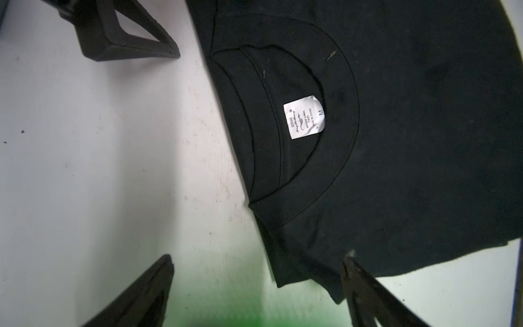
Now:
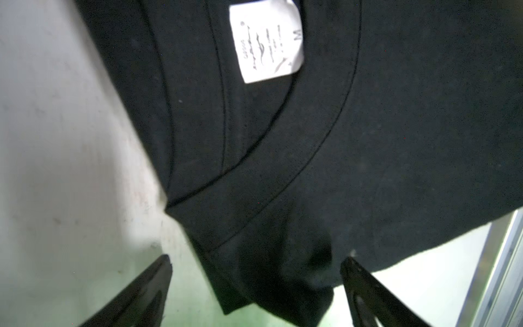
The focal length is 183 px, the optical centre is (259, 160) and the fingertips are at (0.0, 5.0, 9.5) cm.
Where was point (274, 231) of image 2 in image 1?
[310, 226]
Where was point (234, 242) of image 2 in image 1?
[285, 228]
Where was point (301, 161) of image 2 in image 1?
[327, 182]
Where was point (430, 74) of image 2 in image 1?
[414, 128]
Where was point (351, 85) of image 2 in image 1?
[356, 137]
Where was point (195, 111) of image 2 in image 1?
[266, 154]
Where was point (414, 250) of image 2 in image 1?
[430, 259]
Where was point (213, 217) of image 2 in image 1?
[273, 211]
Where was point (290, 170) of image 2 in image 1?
[320, 187]
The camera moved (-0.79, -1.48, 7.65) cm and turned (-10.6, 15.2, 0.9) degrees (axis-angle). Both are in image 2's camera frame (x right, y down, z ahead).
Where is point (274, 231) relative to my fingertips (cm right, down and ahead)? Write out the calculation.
In image 1: (310, 226)
Lens distortion: small
Corrected for the turn = (310, 226) rotated by (10.6, -15.2, -0.9) degrees = (260, 188)
Parallax in y = 188 − 231 = -43 px
Pixels from centre = 188 − 160 = 28 px
Depth = (focal length × move down − pixels from centre × move ahead) ÷ parallax = (183 × (-1.48) − 28 × 7.65) ÷ (-43) = (-270.84 − 214.2) ÷ (-43) = -485.04 ÷ (-43) = 11.3 cm
Right of the camera ≈ 0.9 cm
Down from the camera ≈ 4.1 cm
From the fingertips = (right, down, depth) − fingertips = (0.9, 4.1, 11.3) − (0.0, 5.0, 9.5) = (0.9, -0.9, 1.8) cm
Between the fingers? no
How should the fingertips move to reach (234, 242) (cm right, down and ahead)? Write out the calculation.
In image 1: (285, 228)
Lens distortion: small
Corrected for the turn = (285, 228) rotated by (10.6, -15.2, -0.9) degrees = (237, 191)
Parallax in y = 191 − 242 = -51 px
Pixels from centre = 191 − 160 = 31 px
Depth = (focal length × move down − pixels from centre × move ahead) ÷ parallax = (183 × (-1.48) − 31 × 7.65) ÷ (-51) = (-270.84 − 237.15) ÷ (-51) = -507.99 ÷ (-51) = 10.0 cm
Right of the camera ≈ -1.3 cm
Down from the camera ≈ 4.2 cm
From the fingertips = (right, down, depth) − fingertips = (-1.3, 4.2, 10.0) − (0.0, 5.0, 9.5) = (-1.3, -0.8, 0.5) cm
Between the fingers? maybe
